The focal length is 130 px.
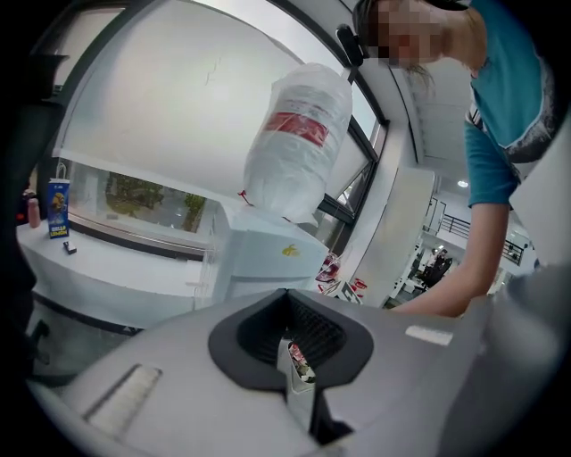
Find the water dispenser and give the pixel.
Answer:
[260, 260]

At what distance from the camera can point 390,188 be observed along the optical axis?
1.253m

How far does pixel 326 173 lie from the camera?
33.3 centimetres

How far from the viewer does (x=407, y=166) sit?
3.920 feet

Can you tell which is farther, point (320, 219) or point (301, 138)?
point (320, 219)

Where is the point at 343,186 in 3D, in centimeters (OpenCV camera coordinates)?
(62.3, -44.6, 142.5)

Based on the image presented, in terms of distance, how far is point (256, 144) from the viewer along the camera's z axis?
303mm

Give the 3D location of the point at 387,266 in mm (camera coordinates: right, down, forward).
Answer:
(981, 394, 1119)

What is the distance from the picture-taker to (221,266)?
0.230m

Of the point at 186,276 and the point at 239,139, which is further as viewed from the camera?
the point at 239,139

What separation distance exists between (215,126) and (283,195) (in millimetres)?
648

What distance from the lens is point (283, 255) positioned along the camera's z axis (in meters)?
0.293

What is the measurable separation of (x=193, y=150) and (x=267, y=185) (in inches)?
23.54

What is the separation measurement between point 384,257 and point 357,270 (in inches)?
12.82

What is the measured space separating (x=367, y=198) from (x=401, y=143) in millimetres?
868

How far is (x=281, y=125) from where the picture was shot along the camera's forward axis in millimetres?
270

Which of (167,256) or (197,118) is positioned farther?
(167,256)

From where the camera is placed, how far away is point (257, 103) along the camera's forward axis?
0.615 metres
